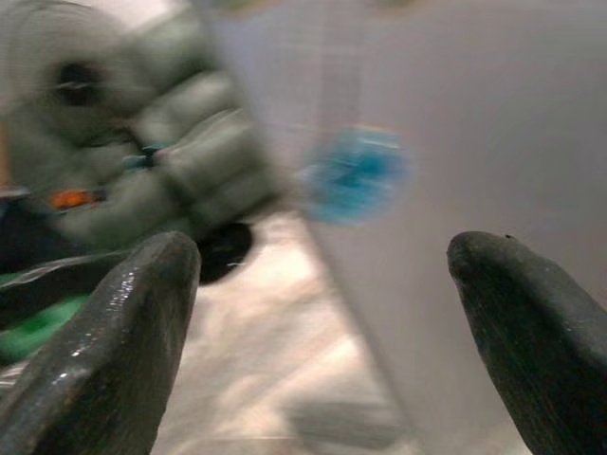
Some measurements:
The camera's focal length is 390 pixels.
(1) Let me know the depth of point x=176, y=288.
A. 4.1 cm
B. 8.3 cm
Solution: B.
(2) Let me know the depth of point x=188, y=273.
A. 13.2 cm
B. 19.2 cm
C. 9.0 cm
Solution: C.
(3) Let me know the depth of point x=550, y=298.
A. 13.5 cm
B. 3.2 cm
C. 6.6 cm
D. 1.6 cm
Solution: C.
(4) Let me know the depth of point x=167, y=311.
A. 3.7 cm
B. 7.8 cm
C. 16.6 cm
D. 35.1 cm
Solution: B.
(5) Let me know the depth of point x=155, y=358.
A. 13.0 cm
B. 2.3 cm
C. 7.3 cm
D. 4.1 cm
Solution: C.
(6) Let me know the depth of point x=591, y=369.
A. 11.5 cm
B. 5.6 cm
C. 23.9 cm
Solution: B.
